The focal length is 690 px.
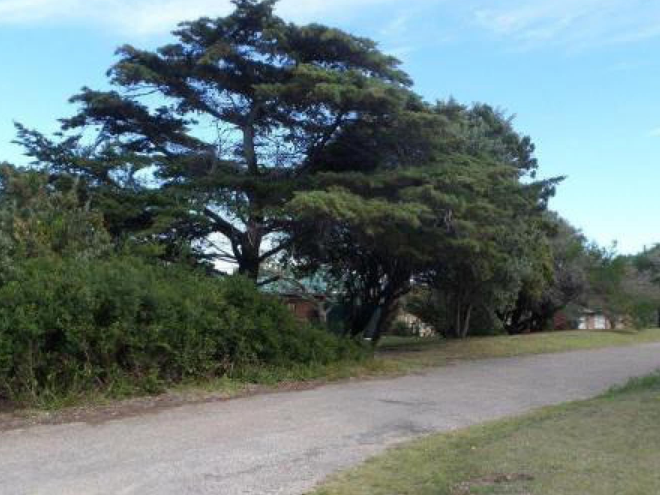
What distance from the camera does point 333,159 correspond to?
16.7m

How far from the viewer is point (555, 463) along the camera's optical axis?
5653 millimetres

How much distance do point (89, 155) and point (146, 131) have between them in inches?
67.7

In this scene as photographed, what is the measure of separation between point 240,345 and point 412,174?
5.15 metres

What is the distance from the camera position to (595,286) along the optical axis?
32.7 meters

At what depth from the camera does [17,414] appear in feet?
29.1

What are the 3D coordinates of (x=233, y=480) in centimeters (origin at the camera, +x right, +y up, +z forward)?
(-86, -207, 602)

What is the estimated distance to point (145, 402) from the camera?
993cm

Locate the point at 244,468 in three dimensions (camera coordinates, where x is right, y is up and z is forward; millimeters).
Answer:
(-813, -2096, 6429)

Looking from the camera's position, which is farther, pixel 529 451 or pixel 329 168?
pixel 329 168

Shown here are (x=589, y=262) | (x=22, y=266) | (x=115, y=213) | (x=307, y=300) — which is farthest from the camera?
(x=589, y=262)

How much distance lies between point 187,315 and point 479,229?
7.21 m

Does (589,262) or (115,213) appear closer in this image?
(115,213)

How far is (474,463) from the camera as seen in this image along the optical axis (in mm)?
6030

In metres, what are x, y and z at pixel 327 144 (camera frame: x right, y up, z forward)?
(-0.07, 2.44, 16.62)

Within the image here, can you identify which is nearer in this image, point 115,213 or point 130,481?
point 130,481

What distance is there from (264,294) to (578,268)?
73.1 ft

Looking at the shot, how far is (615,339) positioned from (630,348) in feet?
13.9

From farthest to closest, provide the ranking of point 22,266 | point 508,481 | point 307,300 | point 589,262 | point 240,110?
point 589,262 > point 307,300 > point 240,110 > point 22,266 > point 508,481

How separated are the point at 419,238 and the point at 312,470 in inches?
359

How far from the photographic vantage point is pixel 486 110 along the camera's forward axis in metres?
22.8

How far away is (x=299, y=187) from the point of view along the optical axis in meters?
14.9

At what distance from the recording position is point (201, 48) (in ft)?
53.5
